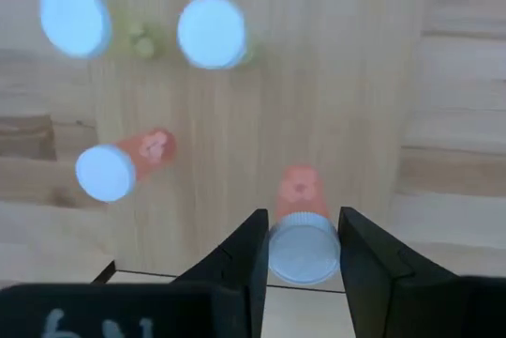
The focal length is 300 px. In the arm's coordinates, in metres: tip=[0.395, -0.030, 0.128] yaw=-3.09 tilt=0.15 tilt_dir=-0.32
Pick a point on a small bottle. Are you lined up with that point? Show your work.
Small bottle: pixel (112, 165)
Going straight down, the gripper lands at: (298, 222)
Offset right in the image ≈ -0.087 m
Offset up in the image ≈ 0.011 m
Image right, in the arm's axes = (cos(yaw), sin(yaw)) = (cos(-3.09), sin(-3.09)) = (-0.999, -0.052)
Image up, in the arm's axes = (-sin(yaw), cos(yaw)) = (0.052, -0.999)
Move = offset right · image right + offset up · image up = -0.087 · (-0.999, -0.052) + 0.011 · (0.052, -0.999) = (0.087, -0.006) m
Goal = tip + move = (0.395, -0.030) + (0.087, -0.006) = (0.482, -0.036) m
Length of the move = √(0.087² + (-0.006)²) = 0.087 m
Lined up (within 0.02 m)? 0.087 ≥ 0.02, so no
